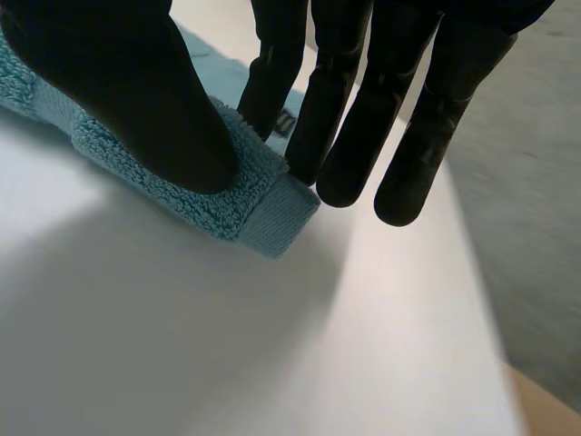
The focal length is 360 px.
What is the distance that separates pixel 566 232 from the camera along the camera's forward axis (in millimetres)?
596

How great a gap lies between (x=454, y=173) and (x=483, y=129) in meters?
0.083

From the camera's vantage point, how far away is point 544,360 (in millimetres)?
721

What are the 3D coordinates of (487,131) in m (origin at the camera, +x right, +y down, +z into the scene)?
(0.313, -0.131, 0.556)

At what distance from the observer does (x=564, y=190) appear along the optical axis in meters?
0.567

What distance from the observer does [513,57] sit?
1.647 feet

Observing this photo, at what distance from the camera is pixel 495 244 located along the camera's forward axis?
640 mm

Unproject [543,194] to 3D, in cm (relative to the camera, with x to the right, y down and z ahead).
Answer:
(41.8, -3.3, 57.8)

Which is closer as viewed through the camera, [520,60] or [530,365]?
[520,60]

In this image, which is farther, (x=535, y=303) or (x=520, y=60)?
(x=535, y=303)

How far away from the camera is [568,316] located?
665 mm

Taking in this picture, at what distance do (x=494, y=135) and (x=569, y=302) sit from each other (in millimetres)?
359

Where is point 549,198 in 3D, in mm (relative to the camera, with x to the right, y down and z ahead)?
(428, -27, 578)

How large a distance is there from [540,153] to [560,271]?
0.230 m

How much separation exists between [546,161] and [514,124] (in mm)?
79

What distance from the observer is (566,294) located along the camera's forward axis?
646mm

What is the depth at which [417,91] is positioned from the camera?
1.830 feet

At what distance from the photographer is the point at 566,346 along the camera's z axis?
695 mm

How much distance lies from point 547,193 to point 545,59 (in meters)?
0.210

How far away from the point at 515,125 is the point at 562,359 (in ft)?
1.642
